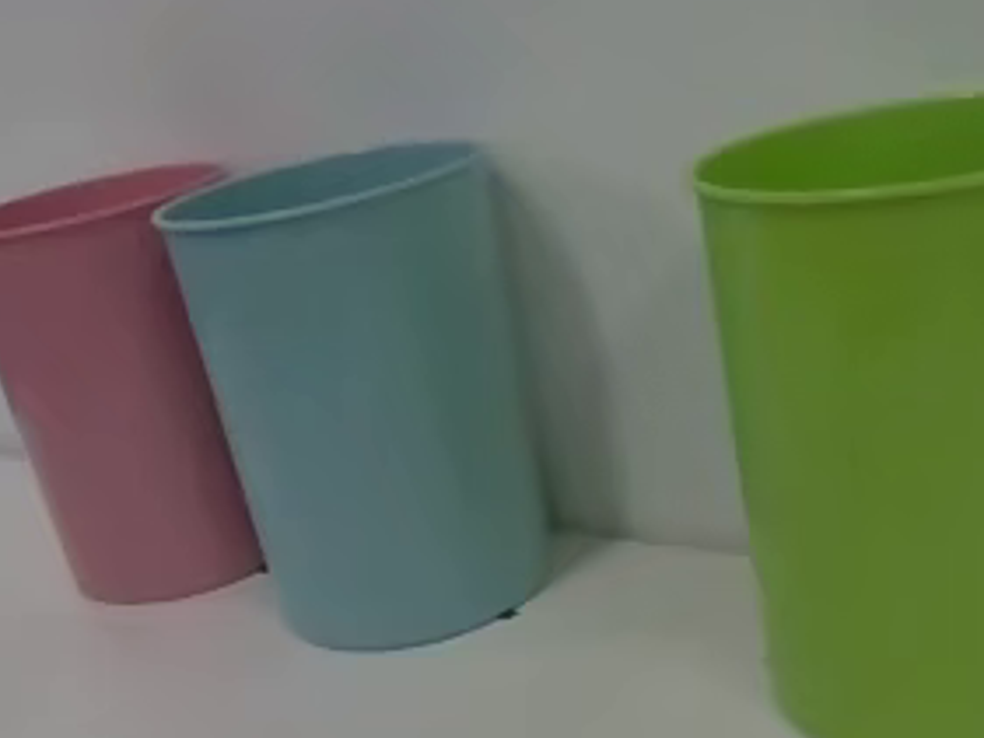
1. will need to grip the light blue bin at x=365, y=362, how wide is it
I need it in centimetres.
14.0 centimeters
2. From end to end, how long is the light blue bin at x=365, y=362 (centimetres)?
24.9 centimeters
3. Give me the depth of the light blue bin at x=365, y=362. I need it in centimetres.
60.7 centimeters
